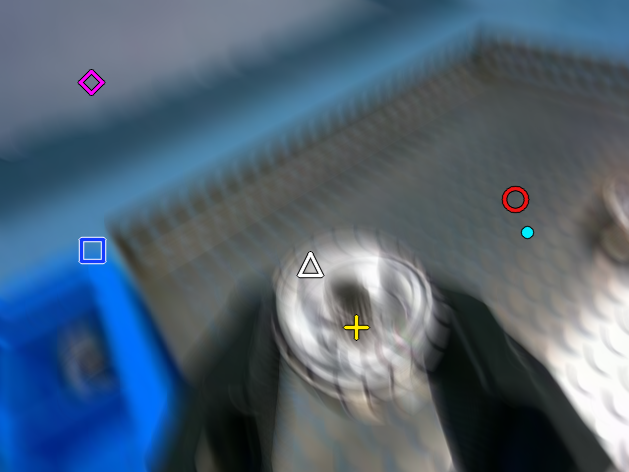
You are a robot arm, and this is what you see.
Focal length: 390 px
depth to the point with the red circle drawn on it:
27.2 cm
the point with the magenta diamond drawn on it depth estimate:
45.4 cm
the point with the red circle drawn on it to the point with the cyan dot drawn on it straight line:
3.4 cm
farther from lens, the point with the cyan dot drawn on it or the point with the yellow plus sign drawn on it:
the point with the cyan dot drawn on it
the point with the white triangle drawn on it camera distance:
9.8 cm
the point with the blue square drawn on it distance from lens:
29.7 cm
